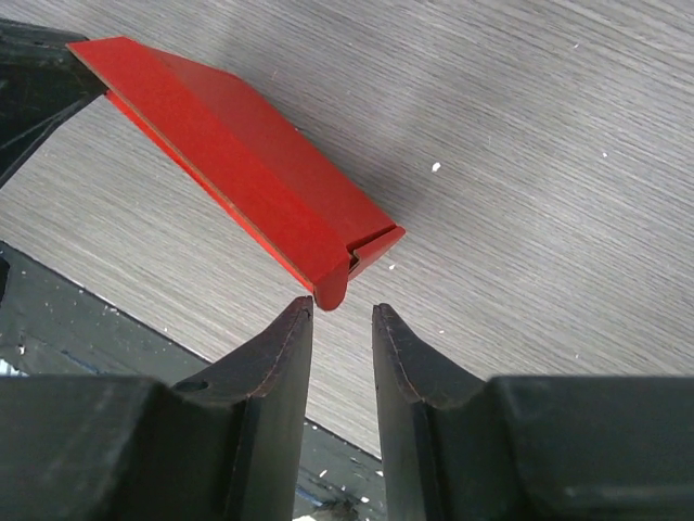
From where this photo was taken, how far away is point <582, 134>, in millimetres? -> 207
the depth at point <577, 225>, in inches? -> 8.6
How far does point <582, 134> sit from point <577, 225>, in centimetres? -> 4.6
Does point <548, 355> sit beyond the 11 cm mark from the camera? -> yes
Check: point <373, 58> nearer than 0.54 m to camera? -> yes
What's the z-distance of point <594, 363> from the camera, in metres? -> 0.238
